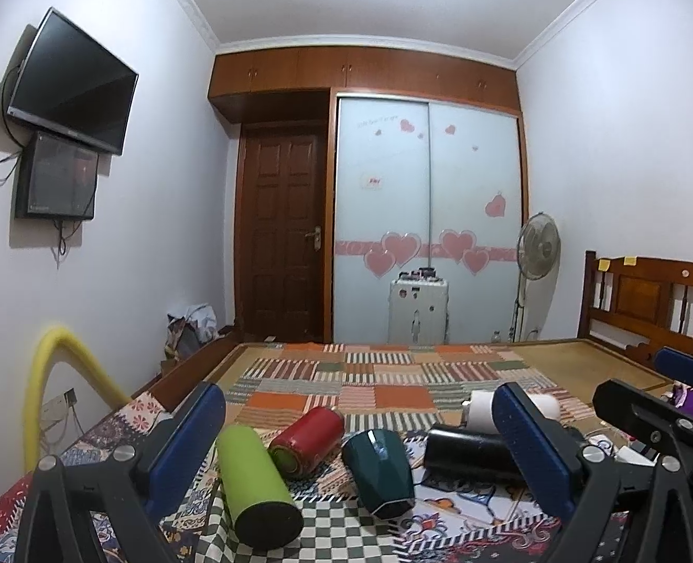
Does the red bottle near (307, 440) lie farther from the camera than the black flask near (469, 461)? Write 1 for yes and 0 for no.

1

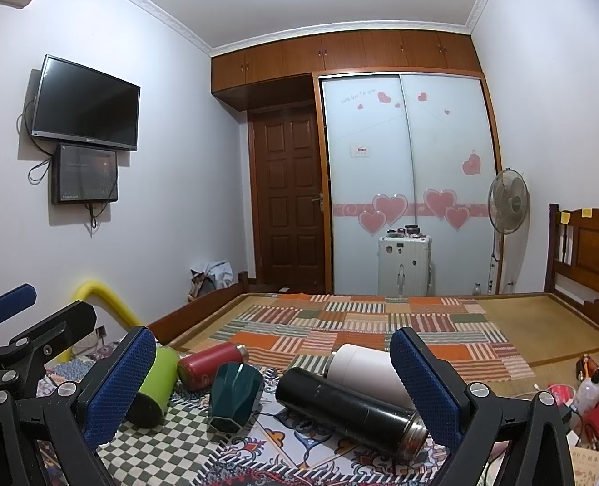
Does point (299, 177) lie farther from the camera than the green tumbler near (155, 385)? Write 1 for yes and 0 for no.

1

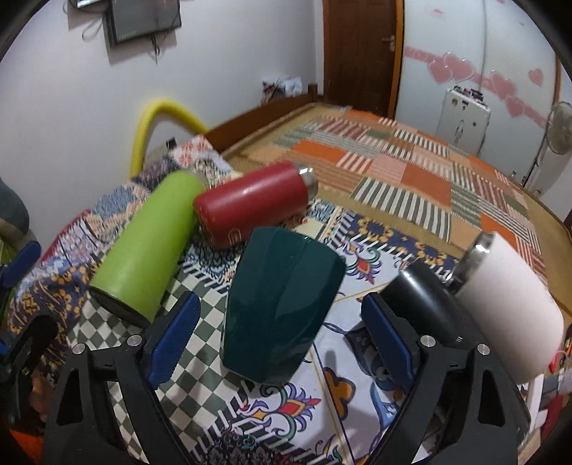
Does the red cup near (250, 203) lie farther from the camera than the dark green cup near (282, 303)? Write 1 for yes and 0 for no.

1

